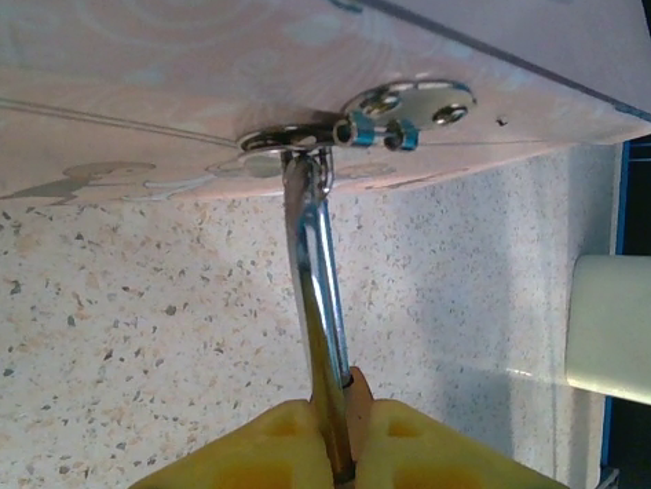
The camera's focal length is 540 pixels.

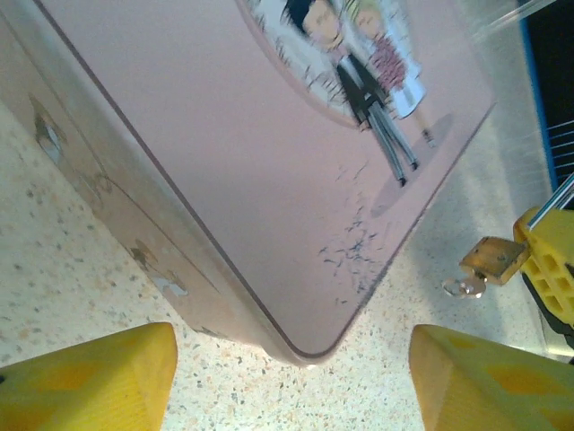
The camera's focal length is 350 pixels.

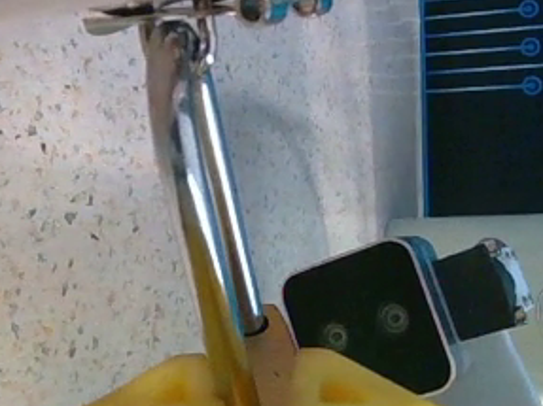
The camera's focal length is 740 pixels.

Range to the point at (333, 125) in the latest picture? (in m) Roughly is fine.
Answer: 0.41 meters
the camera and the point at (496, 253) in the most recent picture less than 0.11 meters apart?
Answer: No
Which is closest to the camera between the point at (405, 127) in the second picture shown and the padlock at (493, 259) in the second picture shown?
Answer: The point at (405, 127) in the second picture shown
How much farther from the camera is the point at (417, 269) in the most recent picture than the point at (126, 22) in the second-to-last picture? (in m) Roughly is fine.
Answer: 0.11 meters
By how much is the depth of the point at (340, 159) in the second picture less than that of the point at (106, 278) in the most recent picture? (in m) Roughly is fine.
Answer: 0.07 meters
